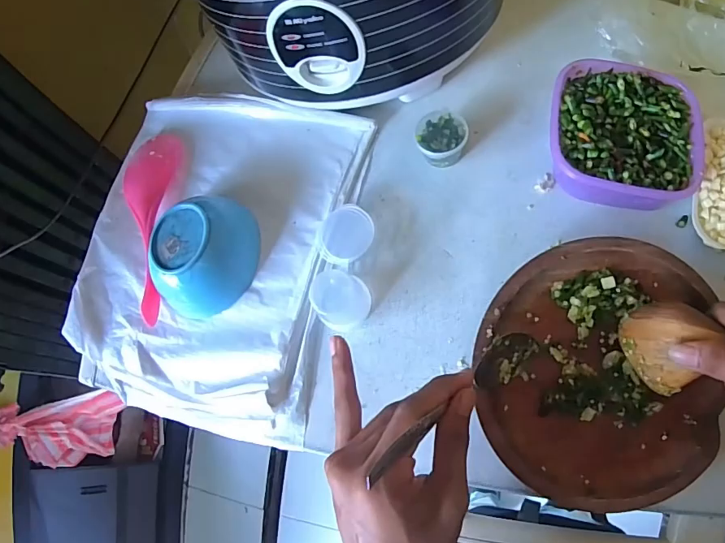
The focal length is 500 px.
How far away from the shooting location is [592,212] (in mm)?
361

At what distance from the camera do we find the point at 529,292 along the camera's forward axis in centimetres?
33.5

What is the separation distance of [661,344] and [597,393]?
0.063 metres

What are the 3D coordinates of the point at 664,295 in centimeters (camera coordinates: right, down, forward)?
(21.4, 1.3, 31.2)

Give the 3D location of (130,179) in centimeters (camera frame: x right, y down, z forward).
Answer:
(-23.3, -9.4, 44.7)

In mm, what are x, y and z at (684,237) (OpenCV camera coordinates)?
(253, -35, 341)

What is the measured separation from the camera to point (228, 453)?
1459 millimetres

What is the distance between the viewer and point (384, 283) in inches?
15.04

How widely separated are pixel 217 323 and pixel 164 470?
103.6 cm

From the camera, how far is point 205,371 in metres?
0.389

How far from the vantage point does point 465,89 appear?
1.364 ft

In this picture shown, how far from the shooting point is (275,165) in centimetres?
42.4

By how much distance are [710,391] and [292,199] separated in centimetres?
36.3

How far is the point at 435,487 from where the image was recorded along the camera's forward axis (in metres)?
0.234

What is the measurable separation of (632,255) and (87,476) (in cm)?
112.6

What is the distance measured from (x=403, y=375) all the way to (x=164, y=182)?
0.910ft

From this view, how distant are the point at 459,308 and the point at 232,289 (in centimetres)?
18.3

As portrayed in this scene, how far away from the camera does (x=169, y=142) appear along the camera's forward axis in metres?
0.461
